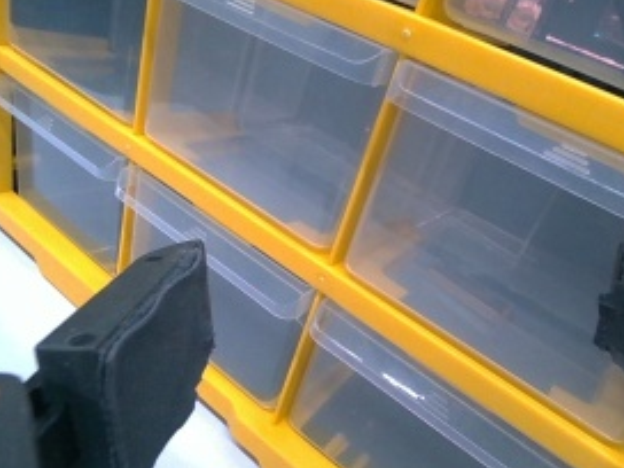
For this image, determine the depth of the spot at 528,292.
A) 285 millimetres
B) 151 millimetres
B
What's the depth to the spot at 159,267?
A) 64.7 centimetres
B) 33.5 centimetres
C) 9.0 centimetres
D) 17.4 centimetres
C
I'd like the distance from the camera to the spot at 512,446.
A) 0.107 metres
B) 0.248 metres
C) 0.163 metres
C
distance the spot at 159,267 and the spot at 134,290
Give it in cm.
0.9 centimetres
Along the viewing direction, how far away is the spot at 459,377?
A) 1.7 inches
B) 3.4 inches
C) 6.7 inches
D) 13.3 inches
C
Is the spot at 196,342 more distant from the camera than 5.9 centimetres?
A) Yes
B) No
A
